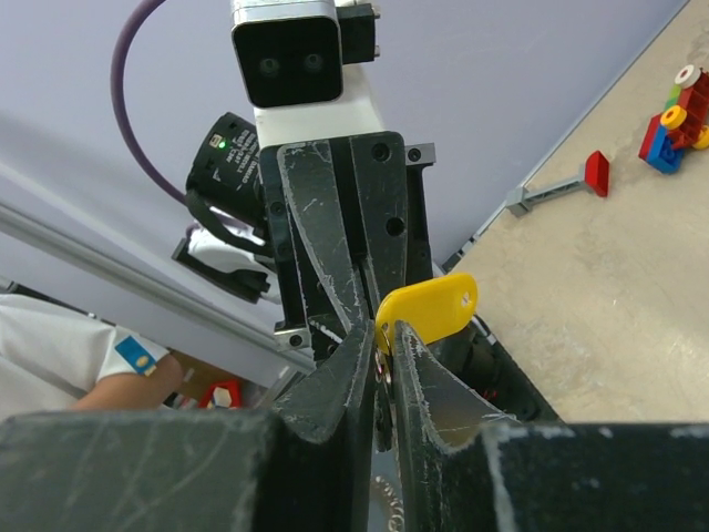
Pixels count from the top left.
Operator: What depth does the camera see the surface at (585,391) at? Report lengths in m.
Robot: 0.538 metres
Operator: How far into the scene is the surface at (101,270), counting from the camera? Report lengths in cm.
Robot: 73.3 centimetres
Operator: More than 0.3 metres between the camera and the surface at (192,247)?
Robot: yes
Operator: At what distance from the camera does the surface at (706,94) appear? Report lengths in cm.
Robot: 56.8 centimetres
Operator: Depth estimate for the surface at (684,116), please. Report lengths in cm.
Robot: 54.6 centimetres
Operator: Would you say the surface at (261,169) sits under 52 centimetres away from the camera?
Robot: yes
